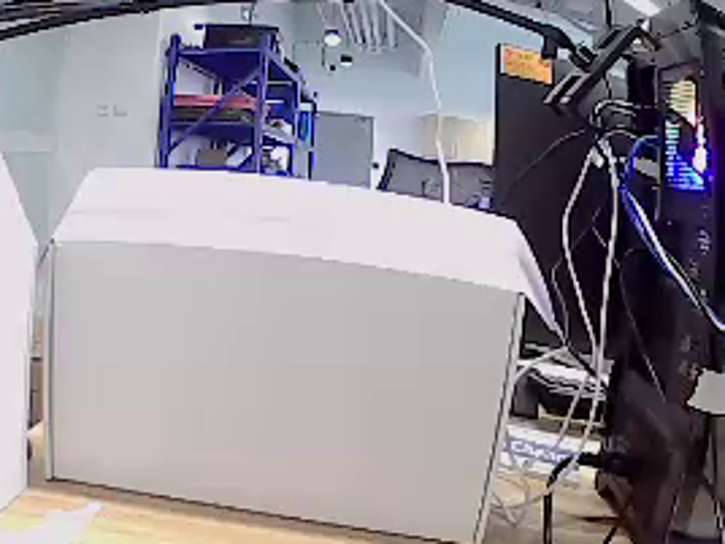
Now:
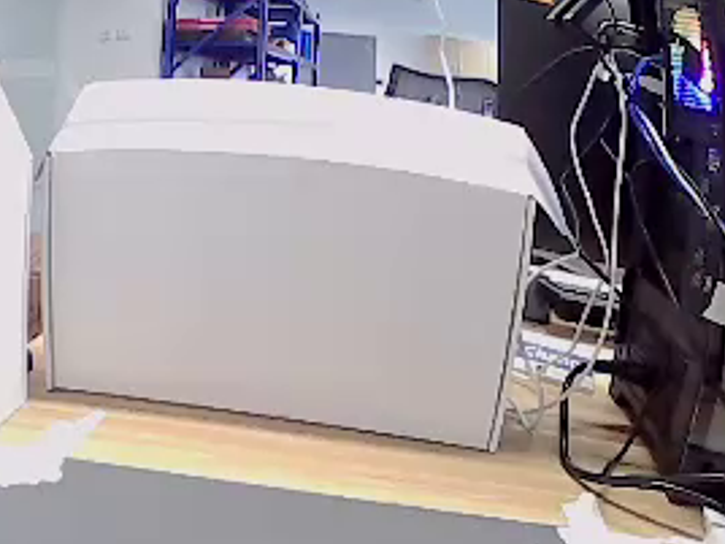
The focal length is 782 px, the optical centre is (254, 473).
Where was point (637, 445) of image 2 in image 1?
[619, 535]
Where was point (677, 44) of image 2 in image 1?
[673, 121]
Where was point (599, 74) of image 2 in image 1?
[593, 159]
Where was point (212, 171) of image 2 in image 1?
[211, 267]
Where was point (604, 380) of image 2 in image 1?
[590, 473]
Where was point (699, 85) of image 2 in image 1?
[692, 164]
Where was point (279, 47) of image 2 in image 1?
[276, 128]
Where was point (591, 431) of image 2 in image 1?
[574, 524]
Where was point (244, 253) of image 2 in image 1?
[240, 350]
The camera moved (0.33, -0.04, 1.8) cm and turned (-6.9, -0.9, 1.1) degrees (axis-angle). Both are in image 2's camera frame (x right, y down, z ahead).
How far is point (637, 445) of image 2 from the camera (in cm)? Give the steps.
Match in image 1: (619, 535)
Lens distortion: too large to triangulate
Depth ≈ 55.8 cm
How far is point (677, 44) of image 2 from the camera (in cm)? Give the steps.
Match in image 1: (673, 121)
Lens distortion: too large to triangulate
Depth ≈ 37.9 cm
